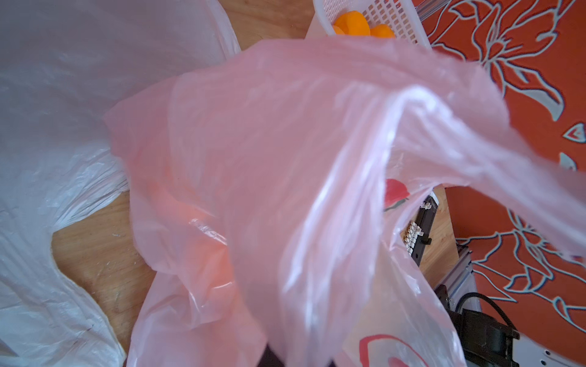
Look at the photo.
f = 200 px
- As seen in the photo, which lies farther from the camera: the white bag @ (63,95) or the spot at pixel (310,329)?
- the white bag @ (63,95)
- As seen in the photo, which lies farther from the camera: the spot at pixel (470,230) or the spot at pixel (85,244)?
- the spot at pixel (470,230)
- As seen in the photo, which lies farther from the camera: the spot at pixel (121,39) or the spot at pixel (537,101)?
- the spot at pixel (537,101)
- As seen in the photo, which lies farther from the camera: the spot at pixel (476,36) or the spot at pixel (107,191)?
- the spot at pixel (476,36)
